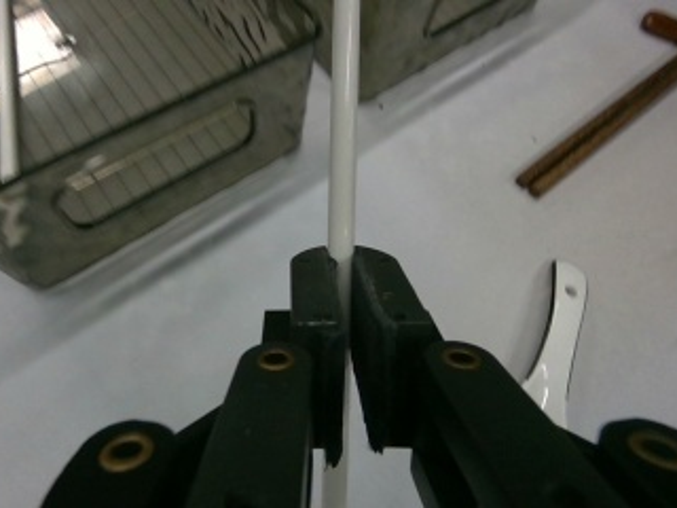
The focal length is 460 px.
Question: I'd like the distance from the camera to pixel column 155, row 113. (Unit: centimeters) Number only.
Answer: 15.1

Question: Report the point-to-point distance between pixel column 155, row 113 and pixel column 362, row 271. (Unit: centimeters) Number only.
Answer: 10.4

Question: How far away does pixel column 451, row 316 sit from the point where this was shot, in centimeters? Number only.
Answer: 22.2

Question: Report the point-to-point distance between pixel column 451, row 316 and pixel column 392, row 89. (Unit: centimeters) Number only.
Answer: 13.3

